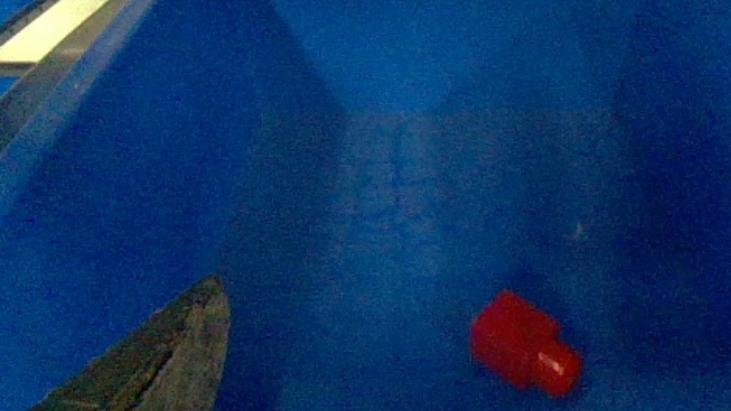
Counting only the direction the gripper points, the red block seen at [526, 343] is ahead of the jaw tips by 159 millimetres.
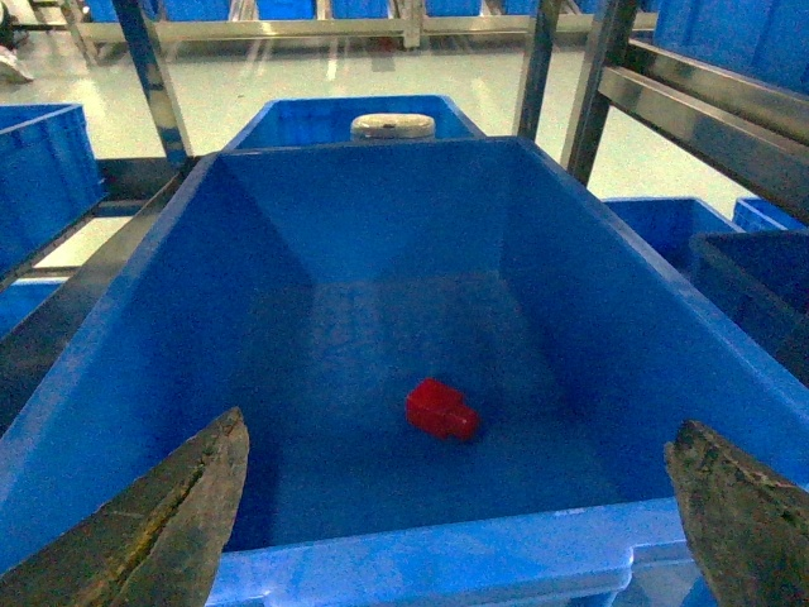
Counting only the direction the gripper points, the red block seen at [441, 410] is ahead of the jaw tips by 241 millimetres.
